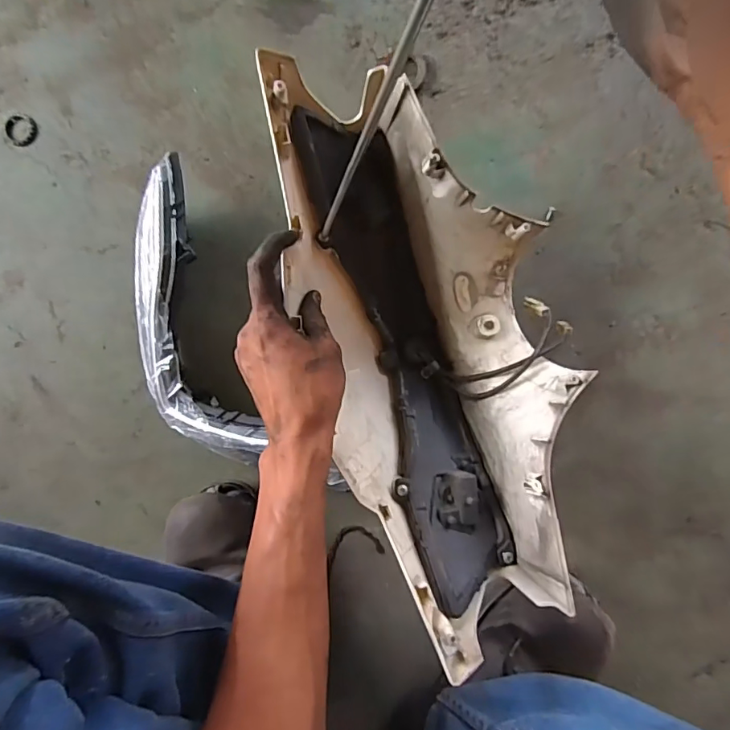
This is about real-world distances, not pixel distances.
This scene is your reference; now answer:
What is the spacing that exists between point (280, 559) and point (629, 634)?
1.430ft

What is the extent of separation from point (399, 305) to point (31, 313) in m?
0.429

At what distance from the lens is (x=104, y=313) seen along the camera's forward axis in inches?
22.73

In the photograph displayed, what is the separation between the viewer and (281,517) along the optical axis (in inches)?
13.29

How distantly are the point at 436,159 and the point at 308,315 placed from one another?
15.7 centimetres

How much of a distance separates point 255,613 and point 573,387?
0.293 meters

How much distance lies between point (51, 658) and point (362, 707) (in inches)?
16.65

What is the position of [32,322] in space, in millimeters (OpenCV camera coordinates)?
(-386, -49, 574)

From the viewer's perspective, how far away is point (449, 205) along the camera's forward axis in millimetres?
411

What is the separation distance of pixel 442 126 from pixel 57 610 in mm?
549

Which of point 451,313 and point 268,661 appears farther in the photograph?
point 451,313

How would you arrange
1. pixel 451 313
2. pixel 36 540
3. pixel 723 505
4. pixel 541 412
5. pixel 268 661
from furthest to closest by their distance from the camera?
pixel 723 505 > pixel 451 313 > pixel 541 412 > pixel 268 661 > pixel 36 540

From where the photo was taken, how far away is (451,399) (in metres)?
0.497

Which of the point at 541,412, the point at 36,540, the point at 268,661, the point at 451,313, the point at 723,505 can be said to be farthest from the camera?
the point at 723,505

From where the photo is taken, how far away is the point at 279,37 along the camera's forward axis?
0.560m

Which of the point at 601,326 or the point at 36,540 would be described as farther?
the point at 601,326

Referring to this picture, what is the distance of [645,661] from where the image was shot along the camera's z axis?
0.537 m

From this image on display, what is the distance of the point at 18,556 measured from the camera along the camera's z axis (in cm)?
22.9

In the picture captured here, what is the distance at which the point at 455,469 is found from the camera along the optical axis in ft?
1.462

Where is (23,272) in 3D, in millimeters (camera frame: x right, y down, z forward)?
(-397, -108, 574)

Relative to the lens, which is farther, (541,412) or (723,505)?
(723,505)

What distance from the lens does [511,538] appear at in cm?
41.5

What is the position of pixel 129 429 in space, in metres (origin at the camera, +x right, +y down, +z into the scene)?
(-0.272, 0.075, 0.572)
